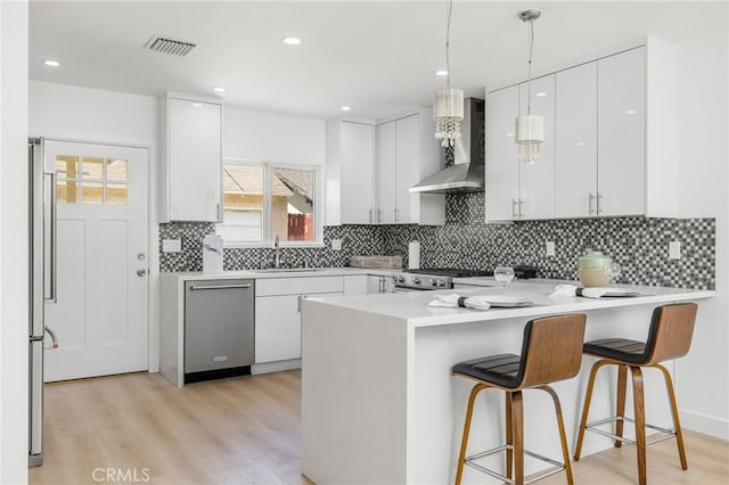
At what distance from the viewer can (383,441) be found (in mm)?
2264

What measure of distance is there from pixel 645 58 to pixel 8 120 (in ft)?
11.2

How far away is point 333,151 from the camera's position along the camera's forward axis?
5840 mm

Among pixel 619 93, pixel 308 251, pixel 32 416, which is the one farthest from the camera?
pixel 308 251

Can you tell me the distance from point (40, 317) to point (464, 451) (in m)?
2.20

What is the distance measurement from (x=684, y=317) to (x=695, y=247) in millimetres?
925

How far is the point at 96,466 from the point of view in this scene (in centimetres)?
292

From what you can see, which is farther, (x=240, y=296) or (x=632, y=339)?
(x=240, y=296)

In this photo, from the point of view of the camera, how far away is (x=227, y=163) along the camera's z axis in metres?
5.45

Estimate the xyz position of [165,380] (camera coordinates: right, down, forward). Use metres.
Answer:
(-1.65, 1.15, 4.69)

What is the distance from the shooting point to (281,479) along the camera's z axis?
275 cm

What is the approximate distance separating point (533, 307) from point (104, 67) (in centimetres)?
348

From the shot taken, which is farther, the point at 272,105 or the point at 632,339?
the point at 272,105

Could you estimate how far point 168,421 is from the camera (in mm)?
3621

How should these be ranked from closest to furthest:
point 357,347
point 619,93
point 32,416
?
1. point 357,347
2. point 32,416
3. point 619,93

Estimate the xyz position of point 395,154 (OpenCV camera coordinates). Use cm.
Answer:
(31, -89, 565)

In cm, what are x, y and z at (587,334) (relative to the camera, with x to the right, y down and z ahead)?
(123, 51, 312)

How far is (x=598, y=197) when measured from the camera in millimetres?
3713

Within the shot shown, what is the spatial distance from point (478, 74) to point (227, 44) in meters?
1.83

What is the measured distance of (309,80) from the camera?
441 cm

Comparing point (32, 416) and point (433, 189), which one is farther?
point (433, 189)

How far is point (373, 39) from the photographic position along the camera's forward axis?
11.5 feet

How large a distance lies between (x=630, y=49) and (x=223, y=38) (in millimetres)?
2536
